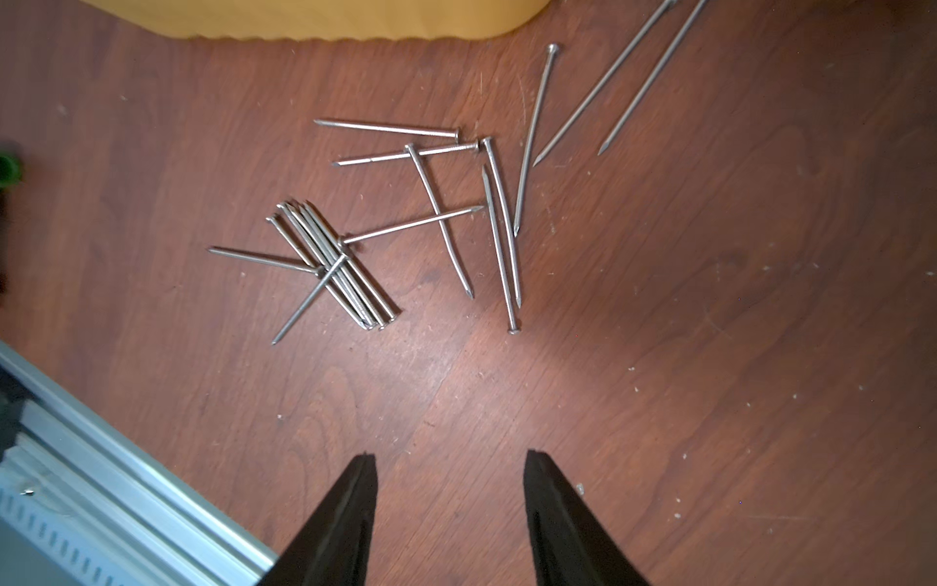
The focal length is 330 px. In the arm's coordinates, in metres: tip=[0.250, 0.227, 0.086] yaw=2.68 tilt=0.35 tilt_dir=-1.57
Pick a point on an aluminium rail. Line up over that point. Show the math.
Aluminium rail: pixel (102, 482)
Spot straight below the gripper: (478, 369)
Error right in the image ≈ -0.266 m
Error up in the image ≈ -0.101 m
Image right, in the arm's axes = (cos(yaw), sin(yaw)) = (cos(2.68), sin(2.68)) = (-0.895, 0.445)
Image up, in the arm's axes = (-sin(yaw), cos(yaw)) = (-0.445, -0.895)
Move = error right · image right + error up · image up = -0.266 · (-0.895, 0.445) + (-0.101) · (-0.445, -0.895) = (0.283, -0.028) m
Target = tip + move = (0.250, 0.227) + (0.283, -0.028) = (0.533, 0.199) m
Distance to move = √(0.283² + (-0.028)²) = 0.284 m
Already lined up (within 0.02 m)? 0.284 ≥ 0.02, so no
